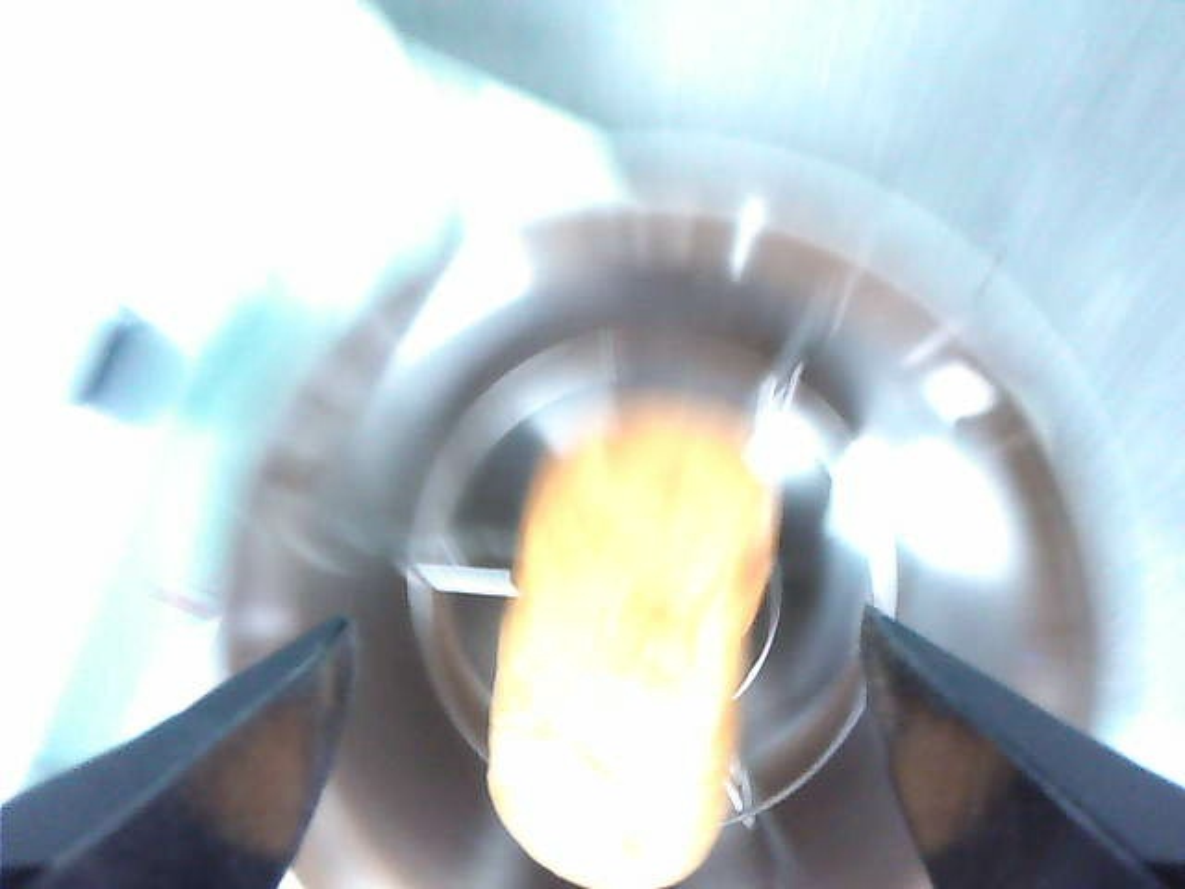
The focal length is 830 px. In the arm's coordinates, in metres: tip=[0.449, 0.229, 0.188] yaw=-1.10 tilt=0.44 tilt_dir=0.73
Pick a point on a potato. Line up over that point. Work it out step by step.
Potato: pixel (648, 536)
Where the gripper would land: (629, 615)
Gap right in the picture ≈ 0.003 m
Gap up in the picture ≈ 0.014 m
Picture right, in the arm's axes = (cos(yaw), sin(yaw)) = (cos(-1.10), sin(-1.10)) = (0.454, -0.891)
Picture up, in the arm's axes = (-sin(yaw), cos(yaw)) = (0.891, 0.454)
Move = gap right · picture right + gap up · picture up = 0.003 · (0.454, -0.891) + 0.014 · (0.891, 0.454) = (0.014, 0.004) m
Target = tip + move = (0.449, 0.229) + (0.014, 0.004) = (0.463, 0.233) m
Length of the move = √(0.014² + 0.004²) = 0.015 m
Lined up before the move (within 0.02 m)? 0.015 < 0.02, so yes
